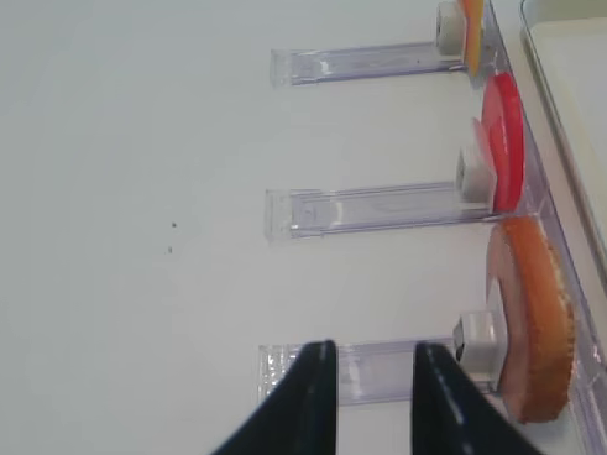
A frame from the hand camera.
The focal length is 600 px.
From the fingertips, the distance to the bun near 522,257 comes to 158 millimetres.
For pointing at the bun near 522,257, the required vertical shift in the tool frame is down.
